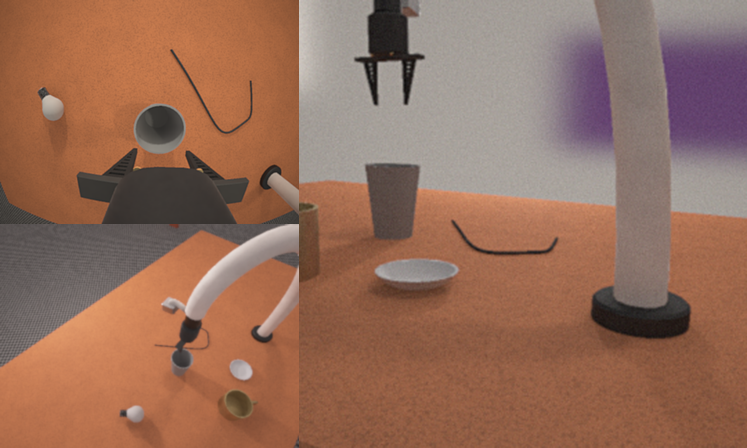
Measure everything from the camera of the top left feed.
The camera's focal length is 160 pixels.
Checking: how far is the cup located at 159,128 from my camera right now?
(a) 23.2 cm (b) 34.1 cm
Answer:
b
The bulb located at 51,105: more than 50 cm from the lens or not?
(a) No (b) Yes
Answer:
a
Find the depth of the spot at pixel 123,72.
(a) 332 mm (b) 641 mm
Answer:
a
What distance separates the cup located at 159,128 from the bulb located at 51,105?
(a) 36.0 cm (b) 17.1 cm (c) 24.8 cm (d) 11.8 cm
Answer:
c
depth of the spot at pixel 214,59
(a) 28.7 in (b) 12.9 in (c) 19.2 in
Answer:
b
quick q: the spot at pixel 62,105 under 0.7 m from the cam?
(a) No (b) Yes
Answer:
b
